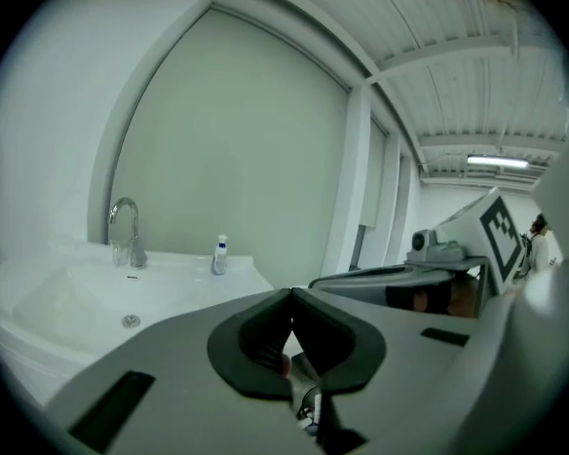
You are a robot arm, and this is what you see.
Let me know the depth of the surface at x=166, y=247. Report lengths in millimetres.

645 millimetres

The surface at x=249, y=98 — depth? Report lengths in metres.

0.713 metres

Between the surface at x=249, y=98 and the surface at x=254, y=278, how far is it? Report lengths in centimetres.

102.4 centimetres

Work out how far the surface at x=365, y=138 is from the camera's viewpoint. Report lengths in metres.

1.174 metres

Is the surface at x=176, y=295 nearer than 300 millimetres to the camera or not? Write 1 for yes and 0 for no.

0

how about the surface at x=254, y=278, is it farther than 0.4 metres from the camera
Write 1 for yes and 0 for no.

1

